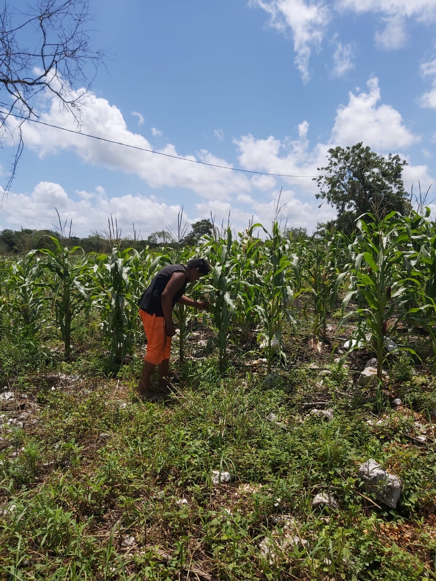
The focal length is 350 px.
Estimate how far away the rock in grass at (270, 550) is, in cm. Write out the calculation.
Edge pixels: (269, 537), (269, 564)
True span ≈ 15.2 cm
Span in pixels = 564 - 537 = 27 px
Depth = focal length × true span / span in pixels = 350 × 15.2 / 27 = 197.0 cm
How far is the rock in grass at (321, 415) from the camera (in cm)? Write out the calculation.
Edge pixels: (309, 414), (333, 415)
True span ≈ 22.2 cm
Span in pixels = √((333 - 309)² + (415 - 414)²) = 24 px
Depth = focal length × true span / span in pixels = 350 × 22.2 / 24 = 323.8 cm
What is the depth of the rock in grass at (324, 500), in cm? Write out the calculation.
Edge pixels: (312, 501), (336, 502)
True span ≈ 16.2 cm
Span in pixels = √((336 - 312)² + (502 - 501)²) = 24 px
Depth = focal length × true span / span in pixels = 350 × 16.2 / 24 = 236.2 cm
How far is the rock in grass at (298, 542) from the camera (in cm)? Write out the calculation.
Edge pixels: (286, 538), (308, 548)
True span ≈ 13.8 cm
Span in pixels = √((308 - 286)² + (548 - 538)²) = 24 px
Depth = focal length × true span / span in pixels = 350 × 13.8 / 24 = 201.2 cm
